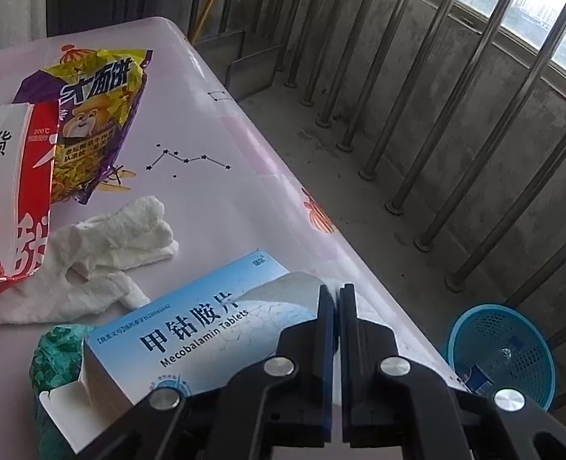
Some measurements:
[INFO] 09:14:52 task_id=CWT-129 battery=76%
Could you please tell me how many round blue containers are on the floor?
There is one round blue container on the floor.
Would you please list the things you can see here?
I can see a blue and white box, a yellow and purple snack bag, a red and white packet, a crumpled white item, a crumpled green item, a table, metal bars, a round blue container and a black gripper.
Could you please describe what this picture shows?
A black gripper is over a pale pinkish table holding a blue and white box, a snack bag and other items, with metal bars and a concrete wall behind.
Tell me which of the surface at (x=99, y=161) and the metal balcony railing @ (x=532, y=82) is more distant from the lens.
The metal balcony railing @ (x=532, y=82).
Out of the green wrapper @ (x=50, y=363) and the pink table @ (x=229, y=138), which one is the farther away?
The pink table.
distance from camera to the yellow-purple snack bag @ (x=97, y=120)?
Around 29.1 centimetres.
Quick one: the surface at (x=558, y=107) nearer the lens than the blue medicine box @ (x=194, y=334)?
No.
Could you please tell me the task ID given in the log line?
CWT-129
